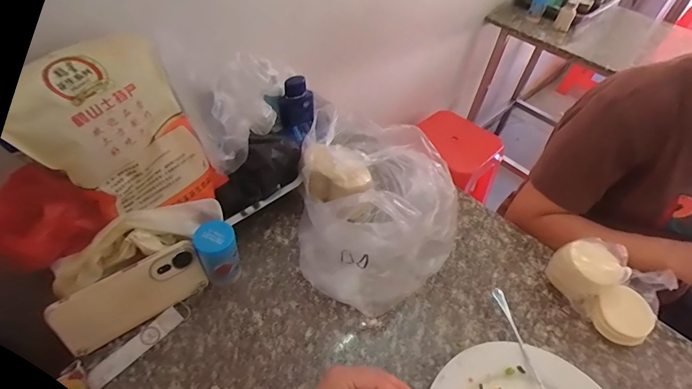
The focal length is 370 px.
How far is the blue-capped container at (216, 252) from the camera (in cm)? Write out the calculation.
Edges: (217, 220), (218, 285)
Actual size across the line of sight ≈ 8.7 cm
Apparent size = √((218 − 217)² + (285 − 220)²) = 65 px
Distance = focal length × actual size ÷ apparent size = 370 × 8.7 ÷ 65 = 49.5 cm
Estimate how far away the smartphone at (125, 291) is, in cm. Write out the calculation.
Edges: (57, 335), (200, 264)
Actual size across the line of sight ≈ 19.9 cm
Apparent size = √((200 − 57)² + (335 − 264)²) = 160 px
Distance = focal length × actual size ÷ apparent size = 370 × 19.9 ÷ 160 = 46.0 cm
